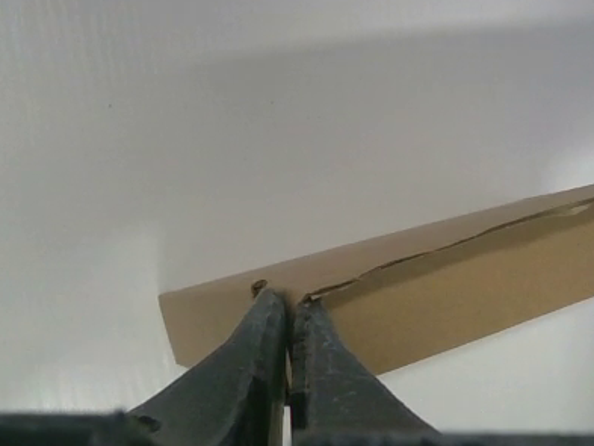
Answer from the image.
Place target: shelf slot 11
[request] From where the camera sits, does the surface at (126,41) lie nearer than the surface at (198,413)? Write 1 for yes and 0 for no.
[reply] 0
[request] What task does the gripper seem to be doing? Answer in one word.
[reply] Grasping
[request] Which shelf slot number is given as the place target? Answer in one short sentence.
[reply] The place target is shelf slot 11.
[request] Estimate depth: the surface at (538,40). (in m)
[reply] 0.350 m
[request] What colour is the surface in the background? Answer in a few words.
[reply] Whitish grey
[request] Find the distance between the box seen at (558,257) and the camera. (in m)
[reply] 0.189 m
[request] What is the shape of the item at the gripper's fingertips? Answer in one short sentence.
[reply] It is a long, narrow strip with straight edges.
